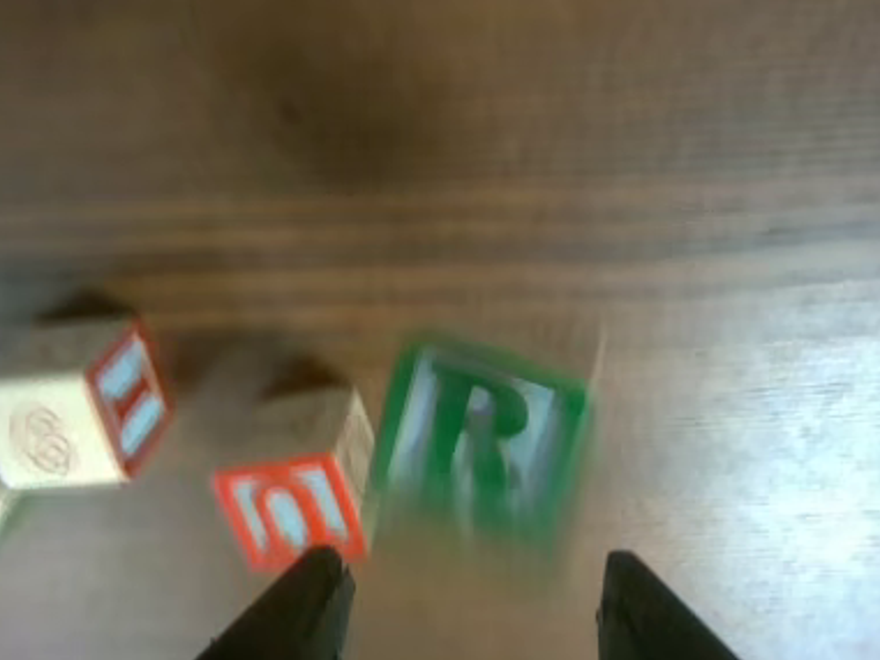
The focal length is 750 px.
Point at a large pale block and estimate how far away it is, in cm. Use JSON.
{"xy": [65, 405], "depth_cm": 16.5}
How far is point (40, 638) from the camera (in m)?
0.23
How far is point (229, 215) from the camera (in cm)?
17.8
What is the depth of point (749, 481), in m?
0.20
